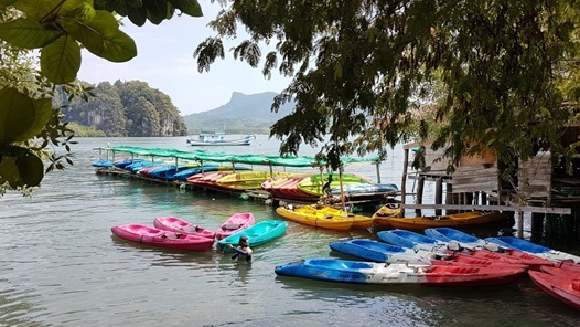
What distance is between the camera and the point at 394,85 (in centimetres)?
577

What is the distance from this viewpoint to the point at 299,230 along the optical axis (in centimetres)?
2076

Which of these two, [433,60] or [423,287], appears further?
[423,287]

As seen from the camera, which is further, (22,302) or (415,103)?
(22,302)

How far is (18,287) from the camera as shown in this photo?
13.2m

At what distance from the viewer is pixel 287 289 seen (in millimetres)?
12574

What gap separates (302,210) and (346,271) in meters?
10.3

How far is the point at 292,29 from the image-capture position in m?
4.74

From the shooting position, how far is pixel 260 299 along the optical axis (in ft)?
39.1

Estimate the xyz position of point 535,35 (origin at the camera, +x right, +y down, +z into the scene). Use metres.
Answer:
(2.39, -1.24, 4.89)

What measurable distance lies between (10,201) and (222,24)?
2887 cm

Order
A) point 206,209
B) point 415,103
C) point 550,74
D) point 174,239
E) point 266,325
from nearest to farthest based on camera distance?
point 550,74
point 415,103
point 266,325
point 174,239
point 206,209

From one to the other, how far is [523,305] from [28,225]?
19.9 m

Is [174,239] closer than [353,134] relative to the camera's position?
No

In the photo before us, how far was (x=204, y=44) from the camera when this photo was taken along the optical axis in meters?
5.28

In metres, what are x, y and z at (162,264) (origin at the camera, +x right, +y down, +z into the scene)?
(-3.83, 3.04, 15.27)

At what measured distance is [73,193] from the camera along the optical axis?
3410 centimetres

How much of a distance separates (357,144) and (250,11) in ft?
8.29

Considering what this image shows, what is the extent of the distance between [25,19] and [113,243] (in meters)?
18.7

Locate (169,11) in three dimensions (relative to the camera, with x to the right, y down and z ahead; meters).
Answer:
(-0.34, -0.42, 1.43)

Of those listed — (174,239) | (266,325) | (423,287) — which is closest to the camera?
(266,325)

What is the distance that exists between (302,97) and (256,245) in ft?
43.1

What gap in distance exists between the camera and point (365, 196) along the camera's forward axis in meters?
26.4
